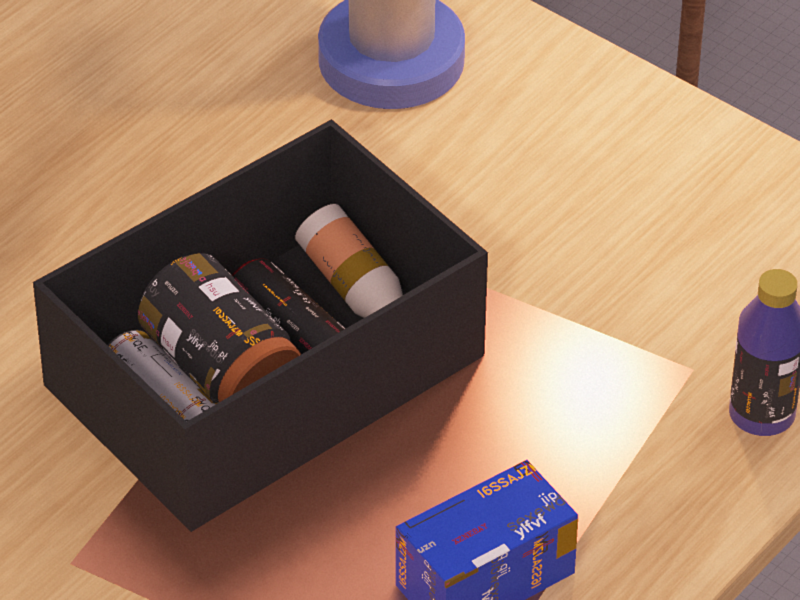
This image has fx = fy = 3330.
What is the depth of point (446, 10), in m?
2.97
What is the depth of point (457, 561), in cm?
248.3
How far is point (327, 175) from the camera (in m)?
2.78
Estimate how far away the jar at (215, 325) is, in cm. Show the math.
Physical span ≈ 7.9 cm
Edges: (176, 363), (249, 294)
Span in the image = √((249 − 176)² + (363 − 294)²) = 100 px
Distance = focal length × physical span ÷ span in the image = 3330 × 7.9 ÷ 100 = 263.1 cm
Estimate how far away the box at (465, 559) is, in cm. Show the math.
Physical span ≈ 14.5 cm
Edges: (402, 592), (570, 506)
Span in the image = √((570 − 402)² + (592 − 506)²) = 189 px
Distance = focal length × physical span ÷ span in the image = 3330 × 14.5 ÷ 189 = 255.5 cm
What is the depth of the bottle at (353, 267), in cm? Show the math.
Physical span ≈ 10.0 cm
Edges: (311, 215), (384, 305)
Span in the image = √((384 − 311)² + (305 − 215)²) = 116 px
Distance = focal length × physical span ÷ span in the image = 3330 × 10.0 ÷ 116 = 287.1 cm
